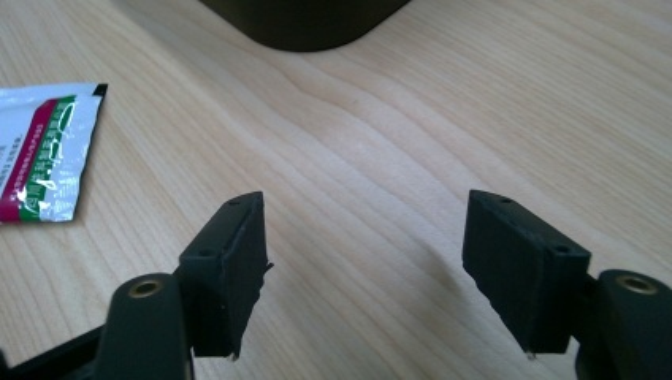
From the camera, how far is the spot at (547,38)?
Answer: Around 0.161 metres
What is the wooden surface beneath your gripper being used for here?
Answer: holding objects, like a tabletop
Can you tell how far the spot at (32,273) is from the camera?
Answer: Around 0.119 metres
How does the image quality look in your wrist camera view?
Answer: slightly soft and grainy
Tell me the distance between the camera and the sachet located at (43,155).
Answer: Around 0.132 metres
How far is the spot at (262,349) from me, looking through this camera?
Answer: Around 0.106 metres
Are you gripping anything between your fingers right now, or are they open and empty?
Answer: open and empty
